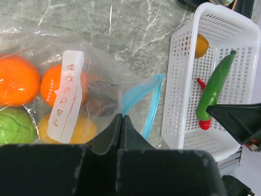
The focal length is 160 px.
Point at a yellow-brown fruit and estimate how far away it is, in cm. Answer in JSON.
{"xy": [200, 45], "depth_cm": 38.6}
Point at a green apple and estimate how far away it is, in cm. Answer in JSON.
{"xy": [14, 126], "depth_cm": 21.9}
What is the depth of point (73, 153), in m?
0.032
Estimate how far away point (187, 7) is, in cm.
40.8
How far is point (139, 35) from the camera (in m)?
0.355
